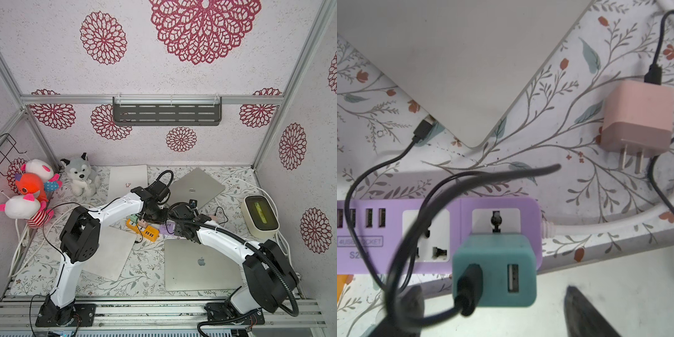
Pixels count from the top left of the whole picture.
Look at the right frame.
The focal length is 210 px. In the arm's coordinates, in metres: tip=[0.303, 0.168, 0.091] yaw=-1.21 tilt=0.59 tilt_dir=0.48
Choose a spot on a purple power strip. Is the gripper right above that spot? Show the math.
Purple power strip: at (340, 259)
Where the gripper would land: (496, 298)
Gap right in the picture ≈ -0.114 m
Gap up in the picture ≈ 0.004 m
Picture right, in the arm's axes = (cos(yaw), sin(yaw)) = (cos(-1.21), sin(-1.21)) = (0.353, -0.936)
Picture up, in the arm's axes = (-sin(yaw), cos(yaw)) = (0.936, 0.353)
Move = gap right × picture right + gap up × picture up = -0.114 × (0.353, -0.936) + 0.004 × (0.936, 0.353) = (-0.036, 0.108) m
Goal = tip + move = (0.303, 0.168) + (-0.036, 0.108) = (0.267, 0.276) m
Length of the move = √((-0.036)² + 0.108²) = 0.114 m
Lined up (within 0.02 m)? 0.114 ≥ 0.02, so no
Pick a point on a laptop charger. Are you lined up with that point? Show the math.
Laptop charger: at (496, 269)
Where the gripper would land: (496, 298)
Gap right in the picture ≈ 0.000 m
Gap up in the picture ≈ 0.013 m
Picture right, in the arm's axes = (cos(yaw), sin(yaw)) = (cos(-1.21), sin(-1.21)) = (0.353, -0.936)
Picture up, in the arm's axes = (-sin(yaw), cos(yaw)) = (0.936, 0.353)
Move = gap right × picture right + gap up × picture up = 0.000 × (0.353, -0.936) + 0.013 × (0.936, 0.353) = (0.012, 0.005) m
Goal = tip + move = (0.303, 0.168) + (0.012, 0.005) = (0.315, 0.173) m
Length of the move = √(0.012² + 0.005²) = 0.013 m
Lined up (within 0.02 m)? 0.013 < 0.02, so yes
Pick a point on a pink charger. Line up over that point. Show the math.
Pink charger: at (638, 116)
Where the gripper would land: (496, 298)
Gap right in the picture ≈ 0.099 m
Gap up in the picture ≈ 0.102 m
Picture right, in the arm's axes = (cos(yaw), sin(yaw)) = (cos(-1.21), sin(-1.21)) = (0.353, -0.936)
Picture up, in the arm's axes = (-sin(yaw), cos(yaw)) = (0.936, 0.353)
Move = gap right × picture right + gap up × picture up = 0.099 × (0.353, -0.936) + 0.102 × (0.936, 0.353) = (0.130, -0.057) m
Goal = tip + move = (0.303, 0.168) + (0.130, -0.057) = (0.433, 0.111) m
Length of the move = √(0.130² + (-0.057)²) = 0.142 m
Lined up to begin with (within 0.02 m)? 0.142 ≥ 0.02, so no
